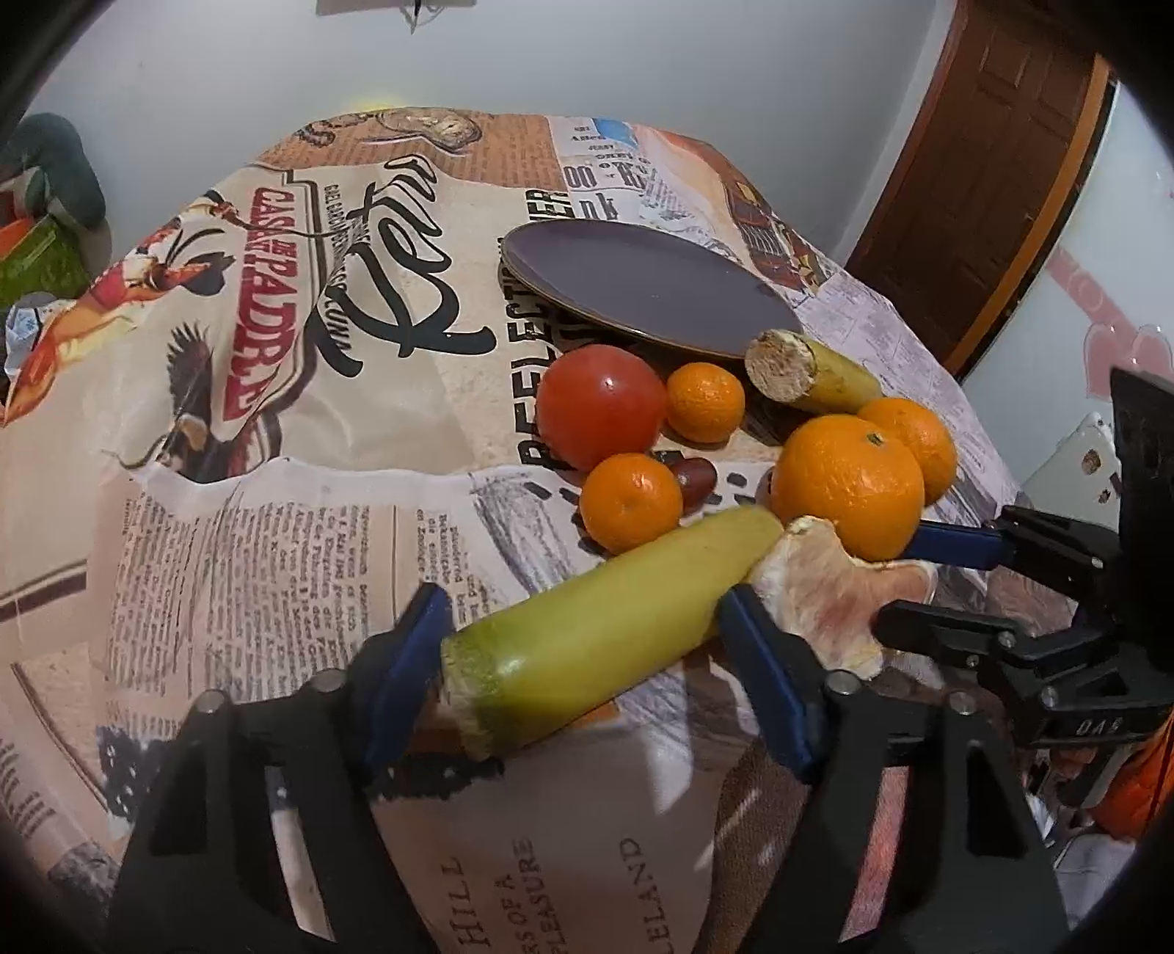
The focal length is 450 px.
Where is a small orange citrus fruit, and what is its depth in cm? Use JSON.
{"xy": [629, 501], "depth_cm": 14.1}
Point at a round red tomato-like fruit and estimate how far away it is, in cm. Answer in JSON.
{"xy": [601, 402], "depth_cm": 15.3}
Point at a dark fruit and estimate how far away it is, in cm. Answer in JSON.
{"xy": [695, 475], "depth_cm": 16.7}
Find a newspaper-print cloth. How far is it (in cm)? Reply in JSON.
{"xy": [279, 422], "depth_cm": 15.0}
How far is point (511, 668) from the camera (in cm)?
9.3
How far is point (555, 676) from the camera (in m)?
0.096
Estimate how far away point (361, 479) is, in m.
0.148
